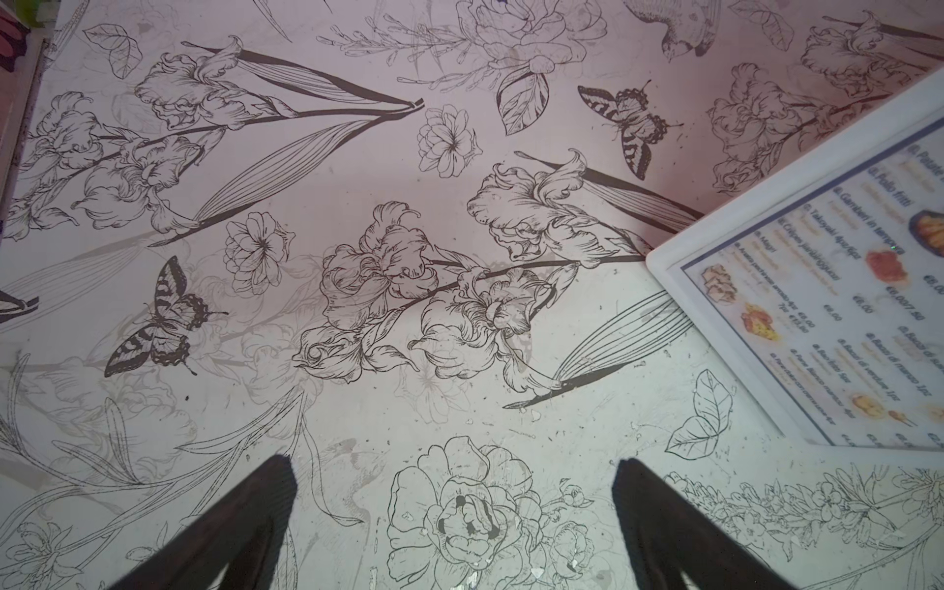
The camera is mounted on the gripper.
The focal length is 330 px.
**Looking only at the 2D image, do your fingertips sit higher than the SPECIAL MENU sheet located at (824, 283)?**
no

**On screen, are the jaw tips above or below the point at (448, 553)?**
above

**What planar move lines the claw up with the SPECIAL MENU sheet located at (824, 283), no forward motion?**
199 mm to the right, then 10 mm up

